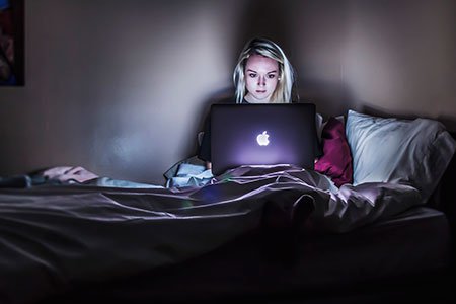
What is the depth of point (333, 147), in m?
1.957
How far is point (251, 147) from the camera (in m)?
1.687
